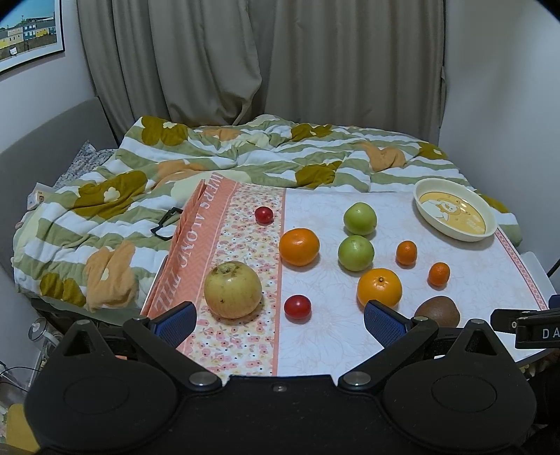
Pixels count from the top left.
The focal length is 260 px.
**Question:** Can you estimate how far the yellow apple located at (232, 289) is from the brown kiwi located at (437, 311)?
**Answer:** Around 24.9 cm

**Question:** How far is point (278, 131) from point (413, 168)?
**Answer:** Around 66.5 cm

**Question:** Check if point (231, 315) is closer to camera than the cream bowl located at (488, 229). Reply YES or NO.
**Answer:** YES

**Question:** Measured from the camera, is point (105, 109) farther than the yellow apple located at (232, 289)? Reply YES or NO.
**Answer:** YES

**Question:** Estimate the depth separation of point (194, 32) relative to the brown kiwi located at (437, 311).
**Answer:** Around 72.7 cm

**Question:** Tell me whether point (413, 168) is closer to the camera than point (467, 399). Reply YES or NO.
**Answer:** NO

